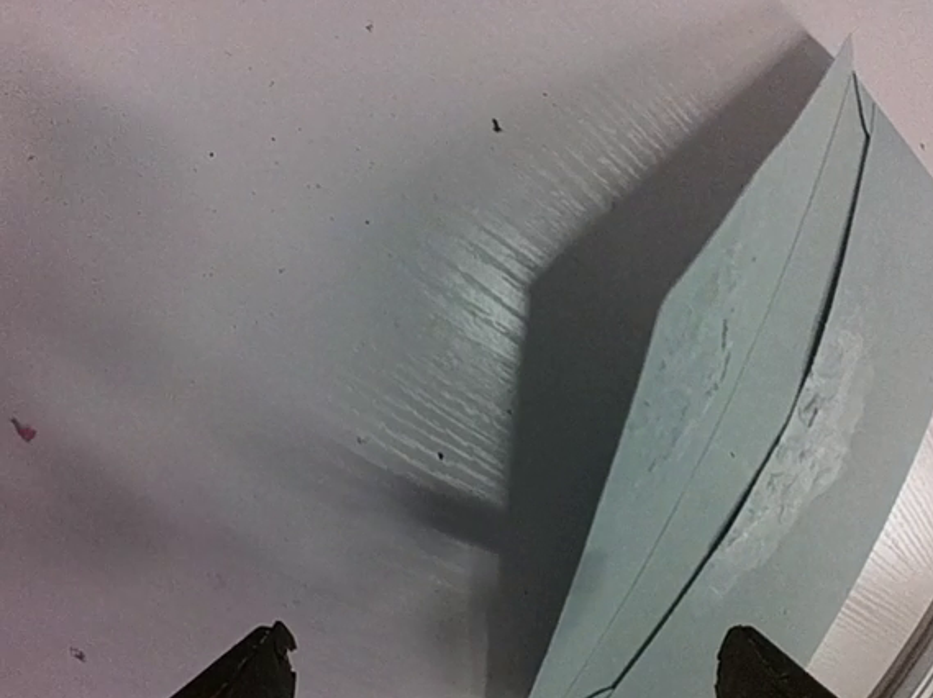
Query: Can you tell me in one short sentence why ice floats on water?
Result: Ice floats because it is less dense than liquid water.
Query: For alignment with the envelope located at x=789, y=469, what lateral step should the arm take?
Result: Probably 0.086 meters to the right.
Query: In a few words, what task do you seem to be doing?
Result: Possibly handling a folded paper item
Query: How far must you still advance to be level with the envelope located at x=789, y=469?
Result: About 0.067 meters.
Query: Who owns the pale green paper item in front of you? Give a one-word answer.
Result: Unknown
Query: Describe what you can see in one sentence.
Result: A pale green folded paper item that looks like an envelope, with whitish, rough patches on it, lies on a pale, glossy, speckled surface and casts a dark shadow, with the dark tips of my gripper at the bottom.
